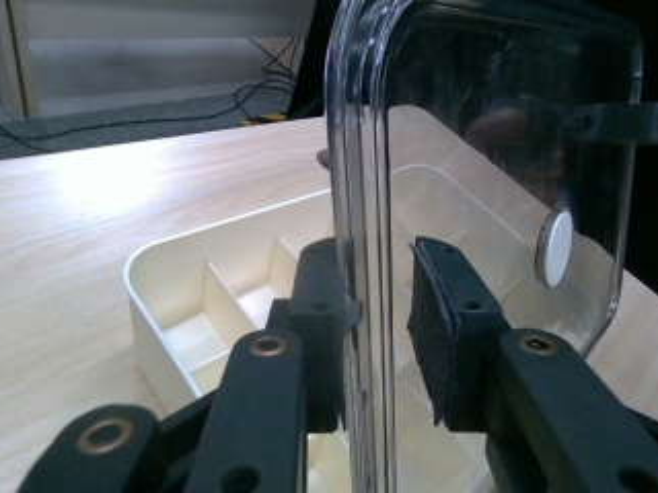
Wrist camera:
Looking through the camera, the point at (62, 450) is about 52 millimeters away.
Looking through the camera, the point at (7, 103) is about 1316 millimeters away.
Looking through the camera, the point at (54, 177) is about 366 millimeters away.
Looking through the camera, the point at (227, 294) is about 281 millimeters away.
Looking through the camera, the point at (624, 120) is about 280 millimeters away.
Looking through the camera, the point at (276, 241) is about 326 millimeters away.
